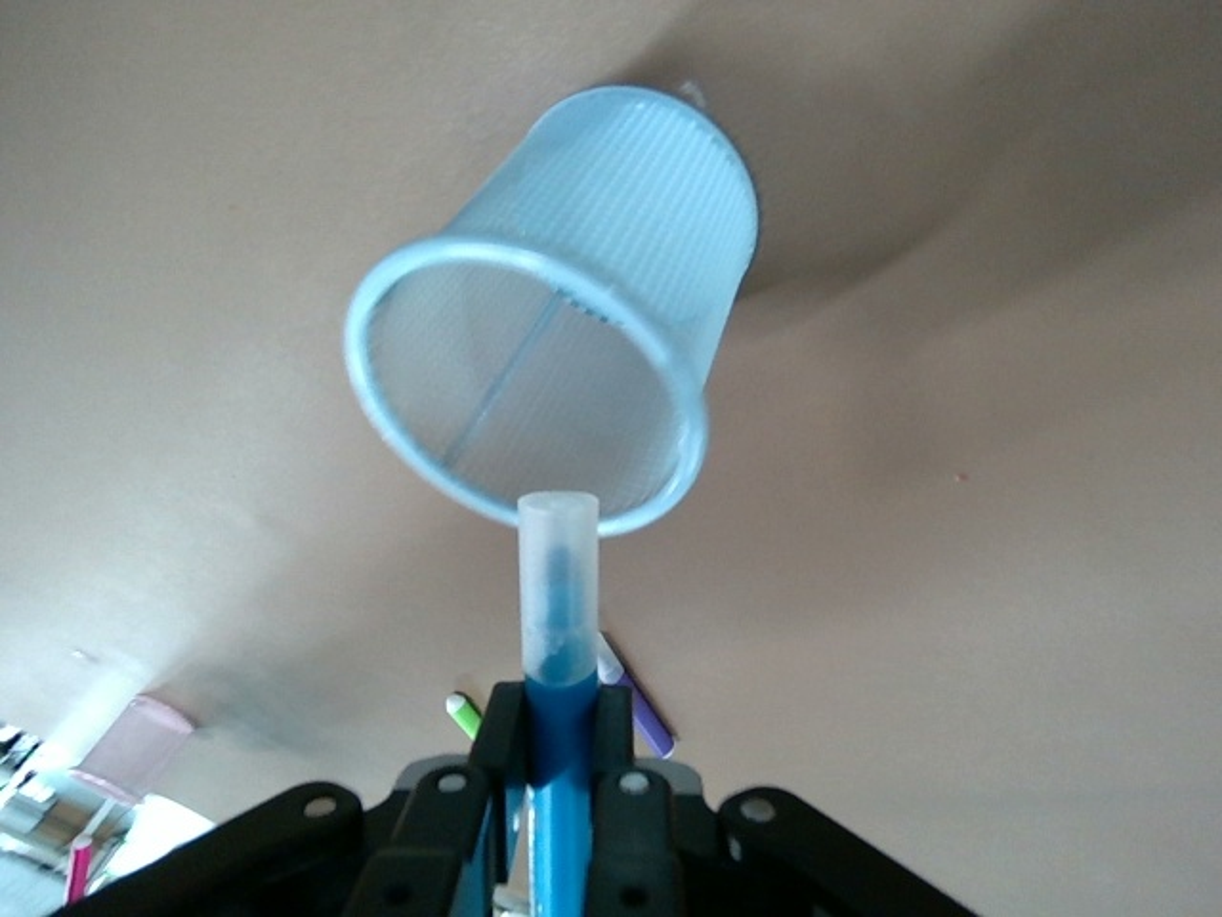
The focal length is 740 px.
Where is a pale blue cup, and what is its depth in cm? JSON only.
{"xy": [531, 344], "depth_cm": 24.1}
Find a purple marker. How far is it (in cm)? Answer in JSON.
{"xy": [652, 730], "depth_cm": 48.4}
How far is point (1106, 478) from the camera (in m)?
0.25
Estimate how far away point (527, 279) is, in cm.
24.7
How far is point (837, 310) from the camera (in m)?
0.24
